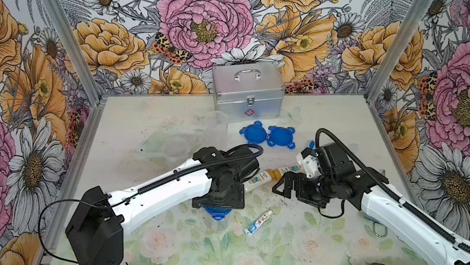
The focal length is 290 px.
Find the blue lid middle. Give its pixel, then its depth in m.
(279, 135), 1.102 m
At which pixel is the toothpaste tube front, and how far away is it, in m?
(252, 227), 0.872 m
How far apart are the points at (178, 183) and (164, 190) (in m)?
0.028
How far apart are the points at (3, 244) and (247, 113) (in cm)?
83.7
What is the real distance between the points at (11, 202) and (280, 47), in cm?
98.1
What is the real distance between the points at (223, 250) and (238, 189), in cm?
23.3
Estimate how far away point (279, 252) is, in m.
0.836
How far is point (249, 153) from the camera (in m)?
0.643
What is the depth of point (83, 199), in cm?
46.1
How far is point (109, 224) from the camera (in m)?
0.427
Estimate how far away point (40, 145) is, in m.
0.899
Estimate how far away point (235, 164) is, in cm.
62.9
